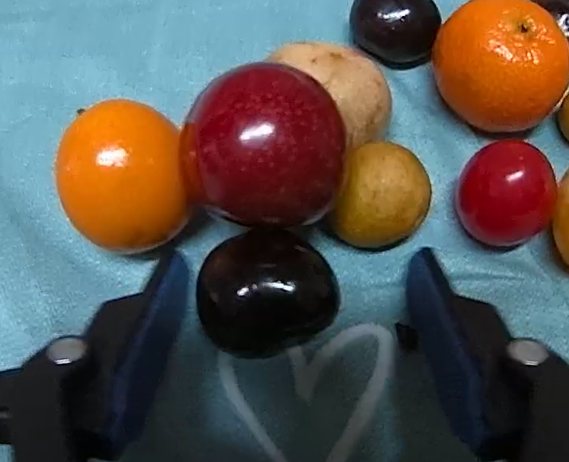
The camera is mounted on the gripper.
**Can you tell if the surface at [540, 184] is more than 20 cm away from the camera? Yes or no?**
no

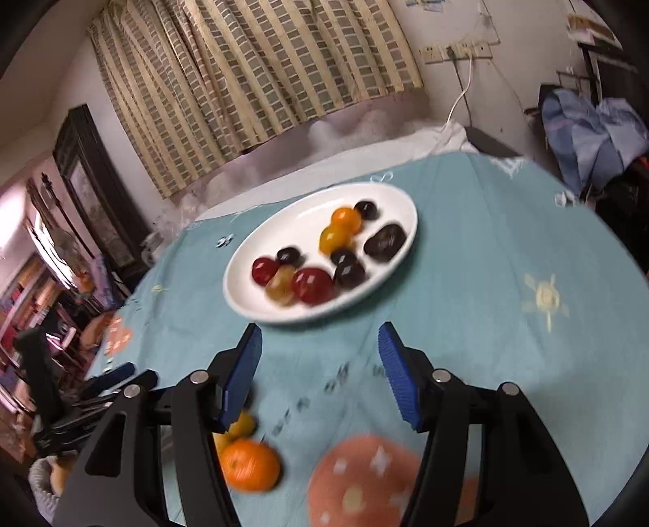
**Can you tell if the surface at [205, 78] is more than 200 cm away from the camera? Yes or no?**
no

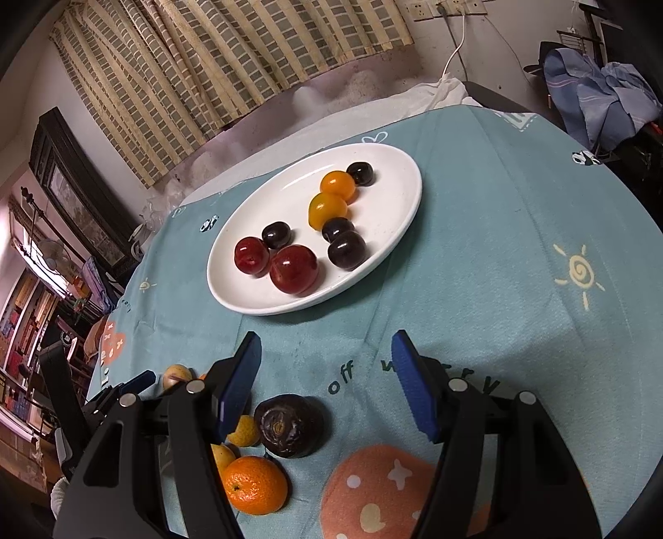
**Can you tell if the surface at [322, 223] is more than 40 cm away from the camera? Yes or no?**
no

